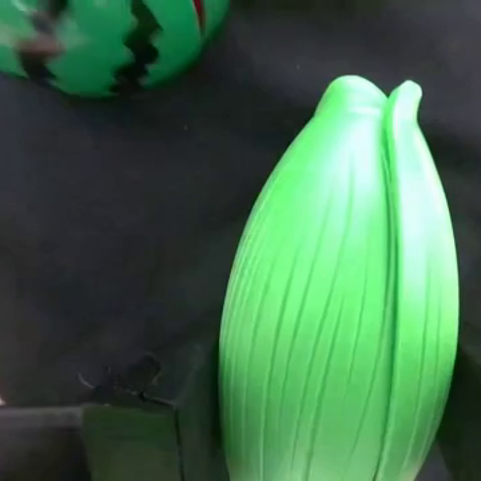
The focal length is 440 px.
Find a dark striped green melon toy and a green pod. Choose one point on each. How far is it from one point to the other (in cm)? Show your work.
Dark striped green melon toy: at (96, 47), depth ≈ 7.9 cm
Green pod: at (340, 333), depth ≈ 7.1 cm
Difference in the image plane ≈ 6.7 cm
Depth difference = 7.9 - 7.1 = 0.8 cm
Straight-line distance = √(difference in the image plane² + depth difference²) = √(6.7² + 0.8²) = 6.7 cm
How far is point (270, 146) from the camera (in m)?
0.114
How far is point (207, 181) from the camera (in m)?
0.114
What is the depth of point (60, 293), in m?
0.112
